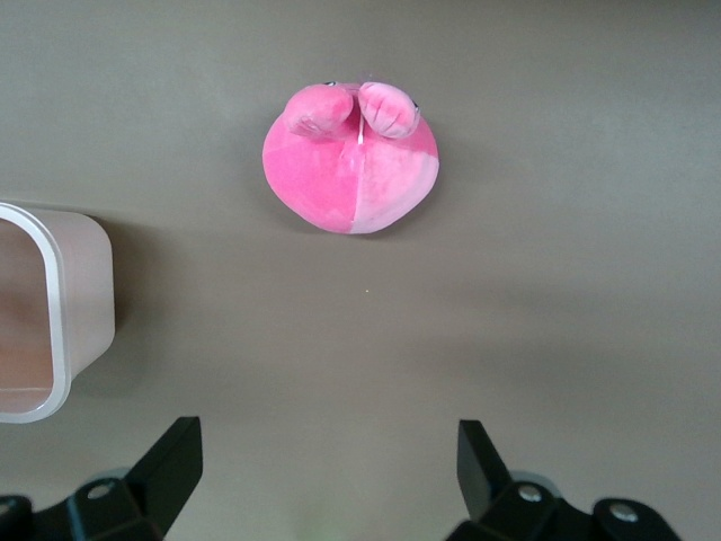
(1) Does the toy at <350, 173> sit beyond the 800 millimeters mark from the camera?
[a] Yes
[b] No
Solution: b
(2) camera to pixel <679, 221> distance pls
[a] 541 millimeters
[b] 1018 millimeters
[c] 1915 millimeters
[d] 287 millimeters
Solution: a
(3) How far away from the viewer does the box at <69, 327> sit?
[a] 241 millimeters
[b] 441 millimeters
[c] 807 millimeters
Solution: b
